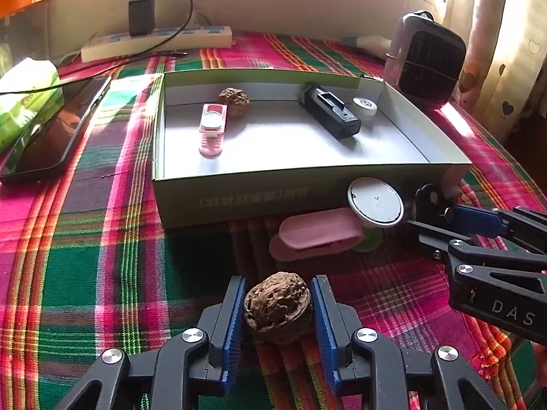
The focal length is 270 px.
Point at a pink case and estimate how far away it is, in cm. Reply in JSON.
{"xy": [314, 232], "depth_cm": 12.8}
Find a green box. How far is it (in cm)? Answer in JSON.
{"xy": [304, 175], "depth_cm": 13.7}
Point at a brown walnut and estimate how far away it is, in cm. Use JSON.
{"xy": [278, 306], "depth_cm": 9.8}
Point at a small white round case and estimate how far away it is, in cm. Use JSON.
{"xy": [364, 105], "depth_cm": 24.5}
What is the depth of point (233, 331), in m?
0.083
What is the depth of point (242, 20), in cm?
44.0
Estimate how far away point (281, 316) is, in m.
0.098
